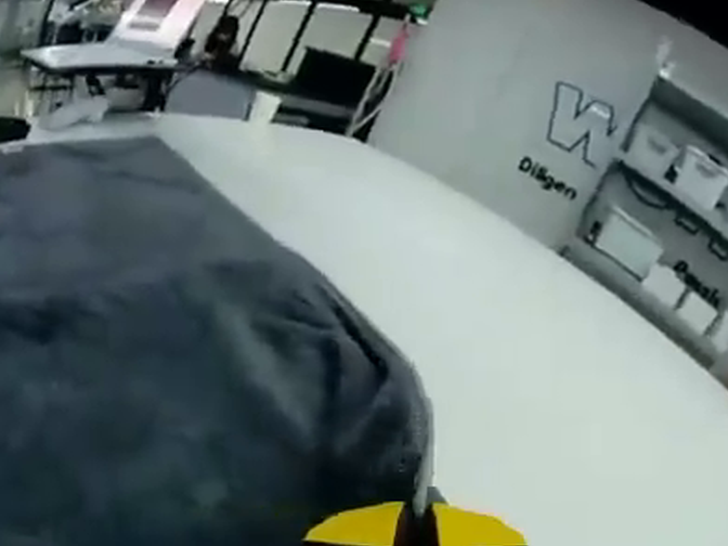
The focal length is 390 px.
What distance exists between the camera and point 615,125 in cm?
214.4

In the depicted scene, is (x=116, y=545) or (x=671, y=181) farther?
(x=671, y=181)

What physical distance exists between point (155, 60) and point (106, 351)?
2.018ft

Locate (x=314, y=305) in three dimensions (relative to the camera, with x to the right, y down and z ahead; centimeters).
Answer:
(-3.9, 2.5, 31.2)

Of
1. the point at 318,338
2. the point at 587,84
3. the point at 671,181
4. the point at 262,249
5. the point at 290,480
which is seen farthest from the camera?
the point at 587,84

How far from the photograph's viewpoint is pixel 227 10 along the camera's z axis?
475.4 cm

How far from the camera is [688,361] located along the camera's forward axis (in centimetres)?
71.5

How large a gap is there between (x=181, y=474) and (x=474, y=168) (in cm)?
289.8

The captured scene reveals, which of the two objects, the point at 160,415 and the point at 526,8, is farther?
the point at 526,8

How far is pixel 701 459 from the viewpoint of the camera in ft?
1.076

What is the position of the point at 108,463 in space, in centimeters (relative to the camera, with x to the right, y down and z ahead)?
(-11.8, 7.9, 13.4)

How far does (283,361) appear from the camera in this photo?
0.242 metres

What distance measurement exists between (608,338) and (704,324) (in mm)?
1954

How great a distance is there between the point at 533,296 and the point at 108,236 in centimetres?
57.1

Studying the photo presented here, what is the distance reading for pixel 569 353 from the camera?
1.426ft

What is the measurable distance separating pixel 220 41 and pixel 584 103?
9.721ft

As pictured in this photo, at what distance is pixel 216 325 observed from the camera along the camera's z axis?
24.7 centimetres

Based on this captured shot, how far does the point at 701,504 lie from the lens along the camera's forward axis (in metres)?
0.246

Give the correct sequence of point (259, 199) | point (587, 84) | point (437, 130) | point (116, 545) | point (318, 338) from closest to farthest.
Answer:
1. point (116, 545)
2. point (318, 338)
3. point (259, 199)
4. point (587, 84)
5. point (437, 130)

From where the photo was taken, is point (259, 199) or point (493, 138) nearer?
point (259, 199)

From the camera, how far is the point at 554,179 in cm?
246.4

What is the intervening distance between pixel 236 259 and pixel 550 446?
0.305m

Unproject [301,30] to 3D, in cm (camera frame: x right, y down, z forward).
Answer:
(-82.6, -299.8, 413.3)
